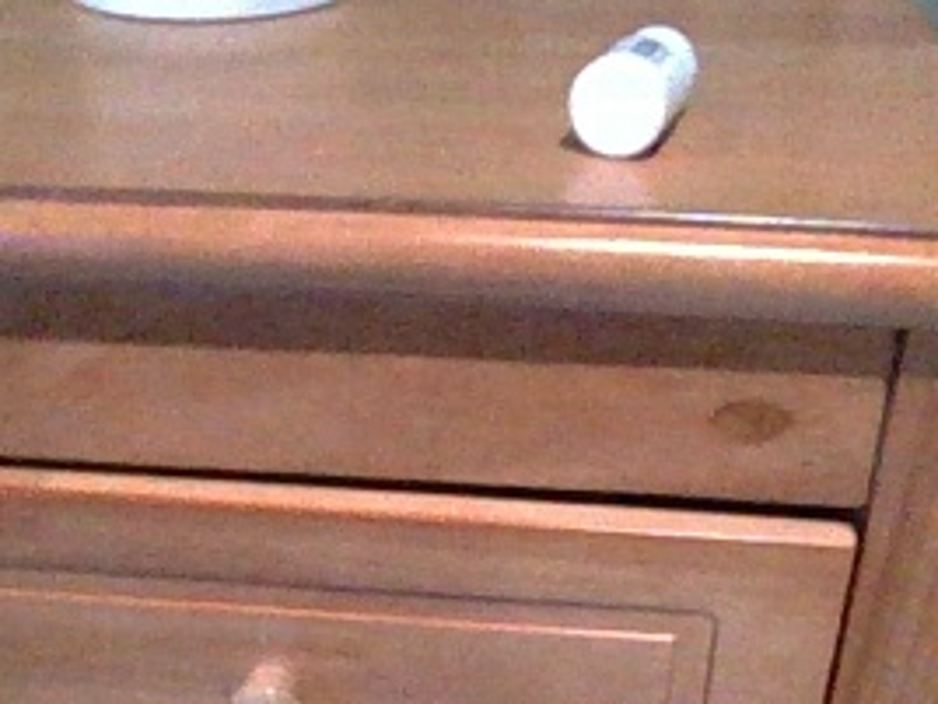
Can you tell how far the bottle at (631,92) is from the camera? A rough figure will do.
42 cm.

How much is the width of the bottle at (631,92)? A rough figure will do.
3 cm

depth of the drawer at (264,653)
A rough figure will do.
Maybe 49 cm.

